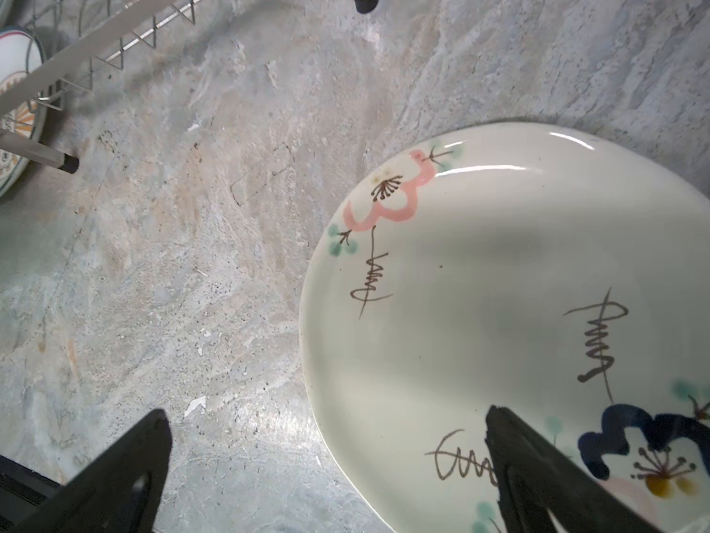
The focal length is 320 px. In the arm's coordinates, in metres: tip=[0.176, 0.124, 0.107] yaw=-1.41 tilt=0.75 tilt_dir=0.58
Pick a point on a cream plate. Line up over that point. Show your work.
Cream plate: at (500, 283)
Going straight down, the gripper lands at: (385, 370)
Gap right in the picture ≈ 0.063 m
Gap up in the picture ≈ 0.044 m
Picture right, in the arm's axes = (cos(yaw), sin(yaw)) = (cos(-1.41), sin(-1.41)) = (0.160, -0.987)
Picture up, in the arm's axes = (-sin(yaw), cos(yaw)) = (0.987, 0.160)
Move = gap right · picture right + gap up · picture up = 0.063 · (0.160, -0.987) + 0.044 · (0.987, 0.160) = (0.054, -0.055) m
Target = tip + move = (0.176, 0.124) + (0.054, -0.055) = (0.230, 0.069) m
Distance to move = √(0.054² + (-0.055)²) = 0.077 m
Lined up already (within 0.02 m)? 0.077 ≥ 0.02, so no
